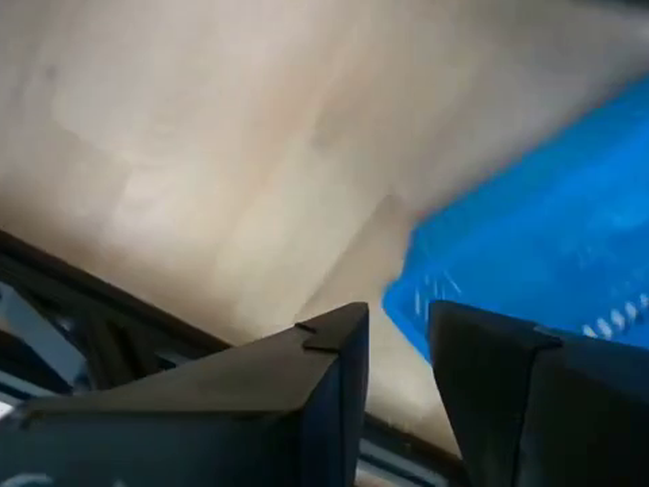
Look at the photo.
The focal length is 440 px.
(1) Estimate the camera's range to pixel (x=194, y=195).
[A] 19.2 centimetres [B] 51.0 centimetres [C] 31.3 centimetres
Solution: [A]
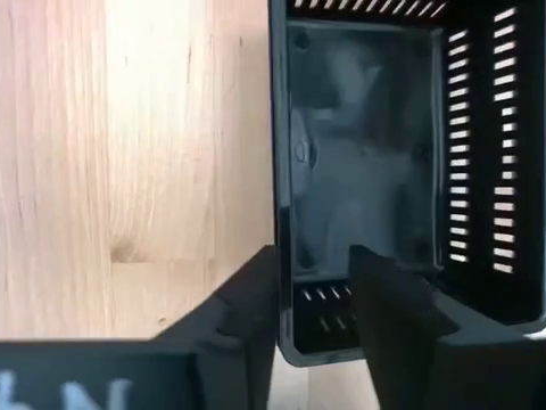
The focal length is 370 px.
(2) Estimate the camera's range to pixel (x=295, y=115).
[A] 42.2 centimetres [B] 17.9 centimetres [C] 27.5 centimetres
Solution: [B]
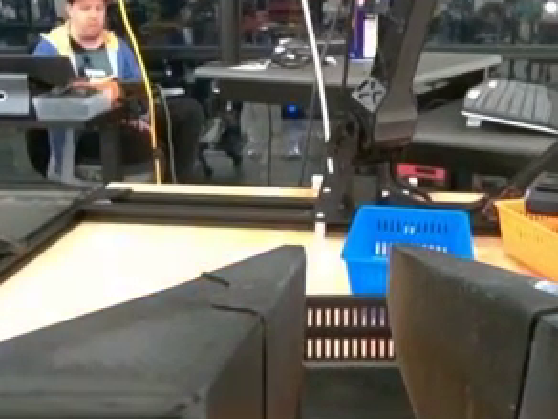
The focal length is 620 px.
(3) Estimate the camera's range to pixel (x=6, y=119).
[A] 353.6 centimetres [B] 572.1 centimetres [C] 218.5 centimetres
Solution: [C]
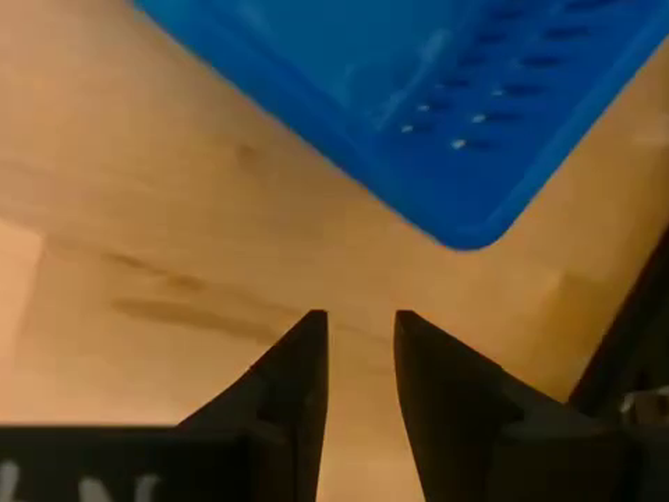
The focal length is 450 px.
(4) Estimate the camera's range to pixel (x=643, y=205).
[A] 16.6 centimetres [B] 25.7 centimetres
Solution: [A]
